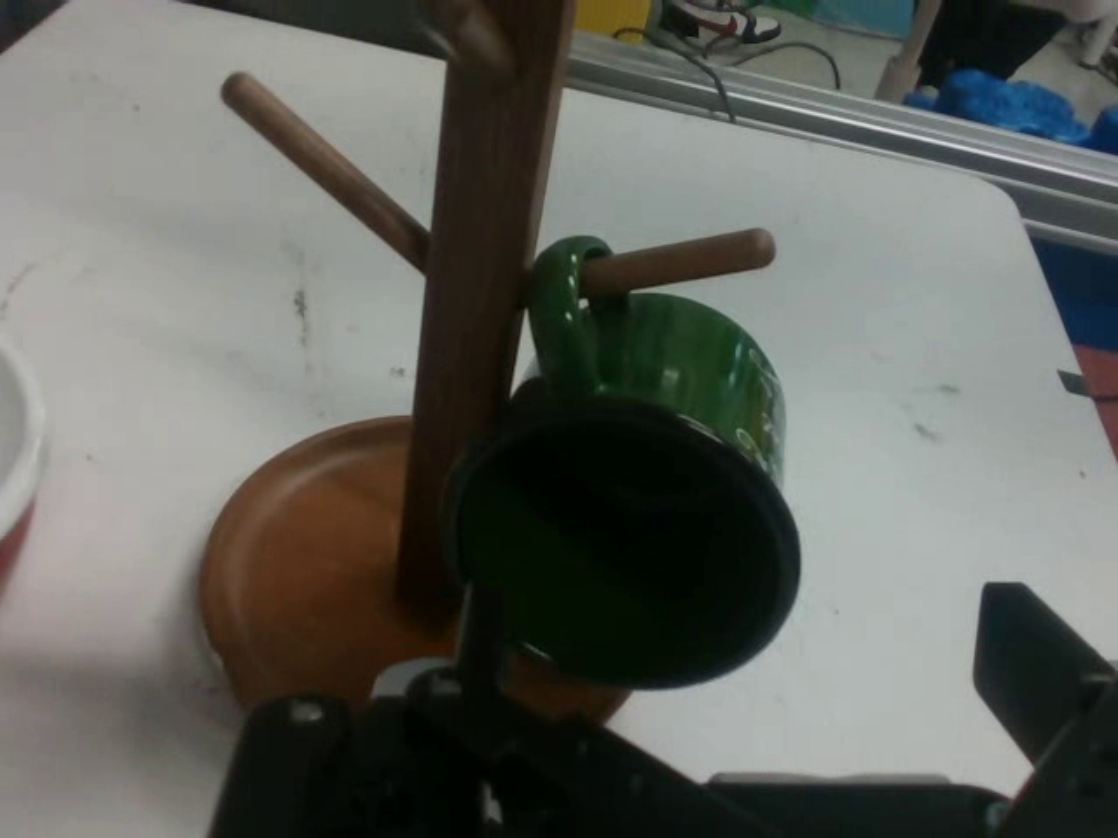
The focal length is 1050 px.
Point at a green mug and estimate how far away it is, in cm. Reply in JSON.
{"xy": [626, 515], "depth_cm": 32.9}
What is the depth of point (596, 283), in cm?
25.6
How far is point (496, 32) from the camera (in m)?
0.211
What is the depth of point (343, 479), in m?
0.380
